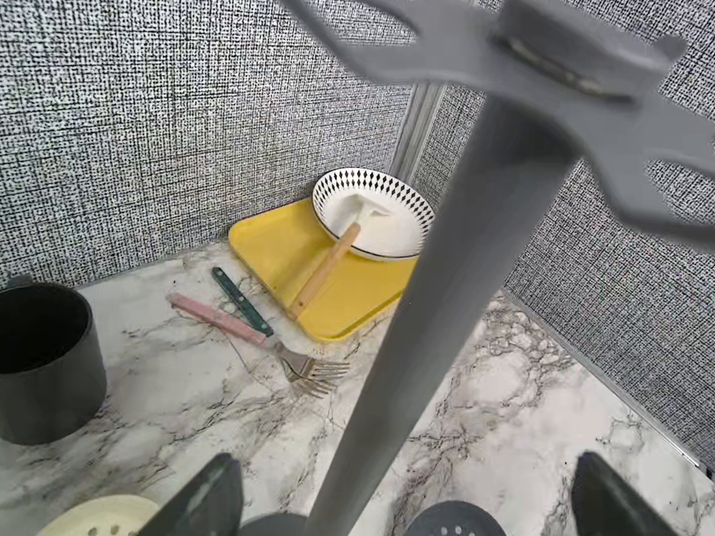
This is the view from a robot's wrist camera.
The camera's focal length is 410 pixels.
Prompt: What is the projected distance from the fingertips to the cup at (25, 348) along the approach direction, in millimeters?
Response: 201

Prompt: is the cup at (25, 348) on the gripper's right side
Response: No.

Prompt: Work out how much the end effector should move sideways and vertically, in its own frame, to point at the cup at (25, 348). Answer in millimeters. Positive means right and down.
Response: [-306, 141]

